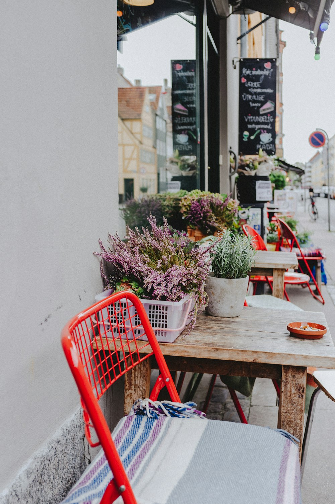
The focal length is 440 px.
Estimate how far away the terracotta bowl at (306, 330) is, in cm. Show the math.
Opposite edges: (287, 328), (326, 332)
Physical size ≈ 17.5 cm
Apparent size = sqrt((326 - 287)^2 + (332 - 328)^2) = 39 px
Distance from the camera = focal length * physical size / apparent size = 440 * 17.5 / 39 = 197.4 cm
